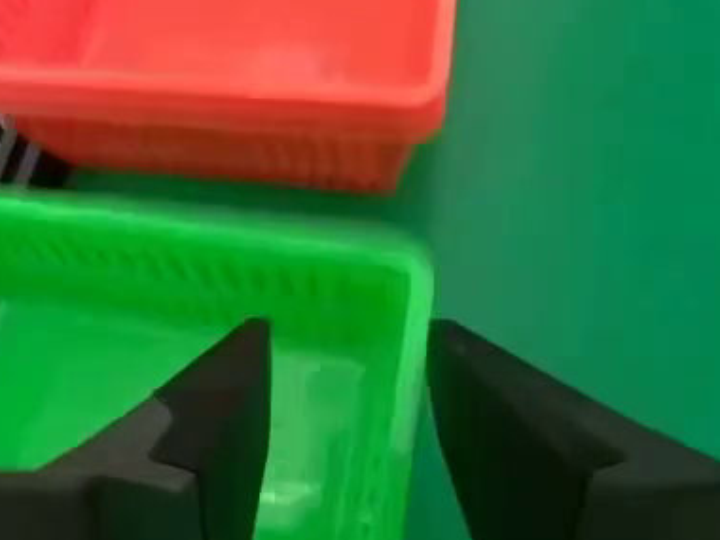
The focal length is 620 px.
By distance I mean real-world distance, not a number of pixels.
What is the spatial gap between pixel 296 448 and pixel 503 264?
8.7cm

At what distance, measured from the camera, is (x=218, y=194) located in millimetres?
219

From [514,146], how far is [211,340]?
0.123 m

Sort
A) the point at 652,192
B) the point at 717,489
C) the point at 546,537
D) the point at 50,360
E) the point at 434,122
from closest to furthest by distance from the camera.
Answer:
1. the point at 717,489
2. the point at 546,537
3. the point at 434,122
4. the point at 50,360
5. the point at 652,192

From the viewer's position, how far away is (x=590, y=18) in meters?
0.236

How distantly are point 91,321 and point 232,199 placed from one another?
6.4 cm

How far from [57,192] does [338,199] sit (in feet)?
0.343

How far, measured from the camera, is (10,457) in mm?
180

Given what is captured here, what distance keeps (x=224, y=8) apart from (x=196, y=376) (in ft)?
0.667

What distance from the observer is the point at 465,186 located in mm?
214

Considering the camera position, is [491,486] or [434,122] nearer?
[491,486]

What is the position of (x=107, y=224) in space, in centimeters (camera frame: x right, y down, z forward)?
(-6.5, -1.2, 15.2)

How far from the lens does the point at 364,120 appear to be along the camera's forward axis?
0.542 ft

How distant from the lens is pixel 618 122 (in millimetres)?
220

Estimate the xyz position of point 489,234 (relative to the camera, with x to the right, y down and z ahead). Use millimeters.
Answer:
(42, -12, 208)

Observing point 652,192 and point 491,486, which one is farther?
point 652,192

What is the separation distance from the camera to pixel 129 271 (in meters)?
0.170

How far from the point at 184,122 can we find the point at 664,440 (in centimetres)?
15.2

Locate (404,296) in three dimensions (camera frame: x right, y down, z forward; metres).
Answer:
(0.010, 0.006, 0.143)

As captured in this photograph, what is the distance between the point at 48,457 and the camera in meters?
0.180

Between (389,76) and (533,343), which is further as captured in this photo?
(389,76)

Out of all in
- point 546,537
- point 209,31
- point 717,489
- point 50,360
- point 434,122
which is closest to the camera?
point 717,489

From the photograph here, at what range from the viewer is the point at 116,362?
0.188m
